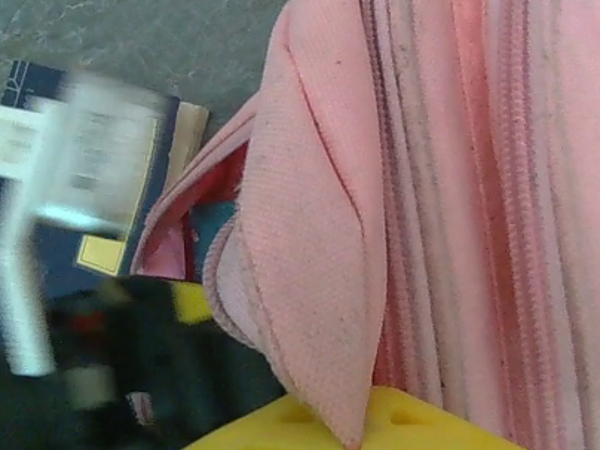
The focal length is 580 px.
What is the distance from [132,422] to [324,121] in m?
0.10

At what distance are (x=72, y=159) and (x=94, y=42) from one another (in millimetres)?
250

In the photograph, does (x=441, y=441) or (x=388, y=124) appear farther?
(x=388, y=124)

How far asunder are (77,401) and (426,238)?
0.329 feet

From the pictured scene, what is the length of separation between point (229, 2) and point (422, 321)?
30.4 cm

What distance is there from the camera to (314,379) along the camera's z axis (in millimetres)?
77

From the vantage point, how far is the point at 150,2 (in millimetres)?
370

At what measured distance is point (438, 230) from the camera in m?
0.11

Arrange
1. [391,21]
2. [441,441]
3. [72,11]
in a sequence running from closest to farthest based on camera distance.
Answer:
[441,441] → [391,21] → [72,11]

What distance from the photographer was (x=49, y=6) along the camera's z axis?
1.259 feet

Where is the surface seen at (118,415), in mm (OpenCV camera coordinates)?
(-46, 48, 155)

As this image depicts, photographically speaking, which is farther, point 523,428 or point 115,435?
point 115,435

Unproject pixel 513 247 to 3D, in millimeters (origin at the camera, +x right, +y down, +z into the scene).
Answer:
(44, 5, 116)

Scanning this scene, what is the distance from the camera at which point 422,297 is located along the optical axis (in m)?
0.11

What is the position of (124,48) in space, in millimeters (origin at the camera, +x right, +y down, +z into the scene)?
(-110, -111, 373)

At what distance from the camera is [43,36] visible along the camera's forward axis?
1.260 ft

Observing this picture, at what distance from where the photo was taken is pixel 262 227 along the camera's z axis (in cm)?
8.0

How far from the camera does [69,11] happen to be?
38.1 cm

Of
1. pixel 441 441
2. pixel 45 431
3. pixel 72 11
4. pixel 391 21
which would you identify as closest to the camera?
pixel 441 441

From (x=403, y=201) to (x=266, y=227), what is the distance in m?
0.04

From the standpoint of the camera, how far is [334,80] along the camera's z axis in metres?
0.09

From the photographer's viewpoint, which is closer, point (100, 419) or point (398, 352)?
point (398, 352)
